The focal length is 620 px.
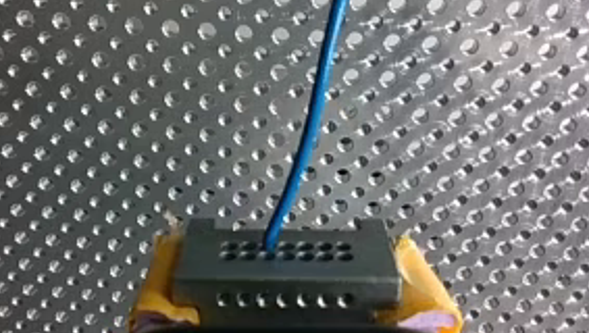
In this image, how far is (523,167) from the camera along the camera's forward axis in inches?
14.24

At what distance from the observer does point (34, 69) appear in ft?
1.155

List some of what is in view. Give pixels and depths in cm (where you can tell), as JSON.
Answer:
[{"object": "blue cable", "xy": [323, 67]}, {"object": "dark connector", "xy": [288, 265]}, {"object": "perforated table", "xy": [40, 111], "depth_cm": 36.3}]

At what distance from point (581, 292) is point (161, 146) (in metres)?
0.273

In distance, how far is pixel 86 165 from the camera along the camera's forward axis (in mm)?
375

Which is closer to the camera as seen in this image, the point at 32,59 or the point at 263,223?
the point at 32,59

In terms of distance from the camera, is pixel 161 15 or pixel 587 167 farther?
pixel 587 167

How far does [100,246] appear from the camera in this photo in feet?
1.308

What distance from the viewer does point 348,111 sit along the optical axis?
35.6 centimetres

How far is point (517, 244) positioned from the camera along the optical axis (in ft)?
1.255

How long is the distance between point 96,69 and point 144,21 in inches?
1.59

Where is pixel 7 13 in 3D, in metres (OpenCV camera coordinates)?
(-0.157, -0.083, 0.340)

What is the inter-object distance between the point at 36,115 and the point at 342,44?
182 millimetres

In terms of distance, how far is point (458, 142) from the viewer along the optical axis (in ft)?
1.174

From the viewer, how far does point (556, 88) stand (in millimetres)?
342

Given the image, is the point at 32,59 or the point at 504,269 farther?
the point at 504,269

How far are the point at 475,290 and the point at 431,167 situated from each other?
0.299ft

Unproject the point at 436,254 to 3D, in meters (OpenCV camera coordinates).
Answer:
(0.087, 0.055, 0.389)
